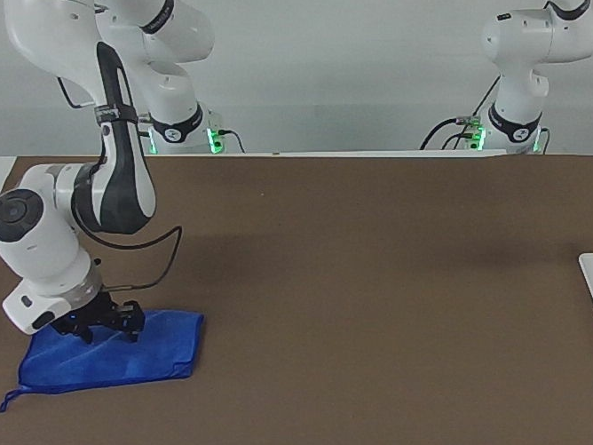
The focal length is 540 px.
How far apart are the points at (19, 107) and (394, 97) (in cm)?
127.1
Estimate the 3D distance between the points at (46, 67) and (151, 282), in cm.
43.0
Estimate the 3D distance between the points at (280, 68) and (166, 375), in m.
1.178
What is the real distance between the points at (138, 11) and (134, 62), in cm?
14.2
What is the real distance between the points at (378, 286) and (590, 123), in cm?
139.4
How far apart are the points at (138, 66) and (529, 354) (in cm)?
96.3
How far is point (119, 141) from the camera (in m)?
0.737
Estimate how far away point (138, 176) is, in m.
0.750
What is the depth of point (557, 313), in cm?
101.3
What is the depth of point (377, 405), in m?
0.905
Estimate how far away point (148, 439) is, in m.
0.864
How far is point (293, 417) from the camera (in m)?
0.894
